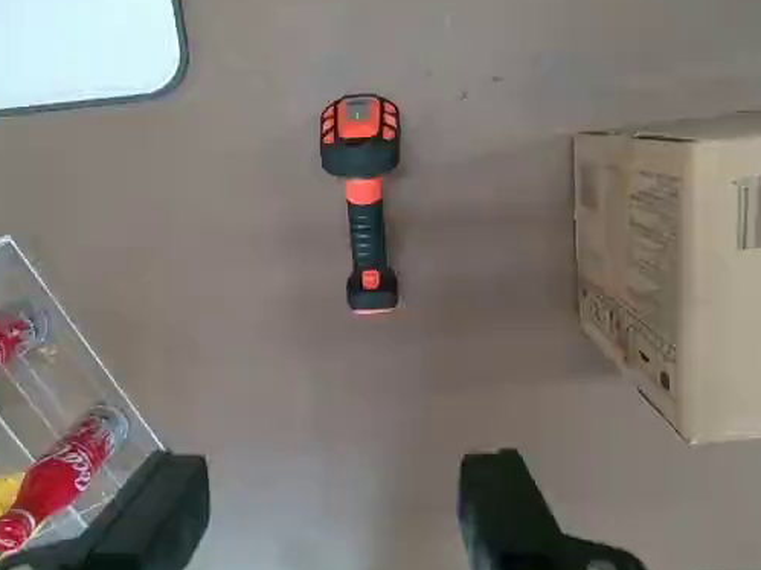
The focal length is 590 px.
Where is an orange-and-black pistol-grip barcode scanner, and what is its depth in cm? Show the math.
Location: (362, 122)
Endpoints: (360, 95), (360, 313)
Size in the image = 313 - 95 = 218 px
True size ≈ 19.8 cm
Depth = focal length × true size / size in the image = 590 × 19.8 / 218 = 53.6 cm
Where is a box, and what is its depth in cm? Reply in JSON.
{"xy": [717, 224], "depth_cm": 35.4}
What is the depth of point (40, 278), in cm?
61.6
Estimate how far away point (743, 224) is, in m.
0.35
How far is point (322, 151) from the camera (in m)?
0.50
